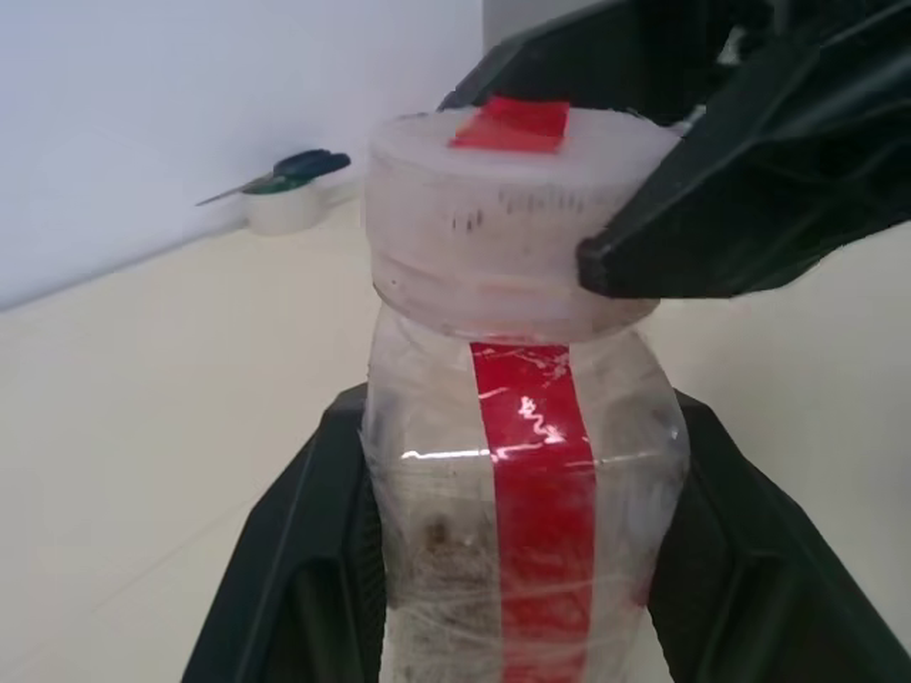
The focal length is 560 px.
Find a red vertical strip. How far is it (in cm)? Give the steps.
Pixel: (538, 444)
Edges: (497, 515), (593, 506)
Size in the image = √((593 − 497)² + (515 − 506)²) = 96 px
True size ≈ 1.1 cm
Distance = focal length × true size ÷ size in the image = 560 × 1.1 ÷ 96 = 6.4 cm
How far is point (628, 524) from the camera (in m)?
0.063
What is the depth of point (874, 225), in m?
0.061
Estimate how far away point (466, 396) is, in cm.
6.3
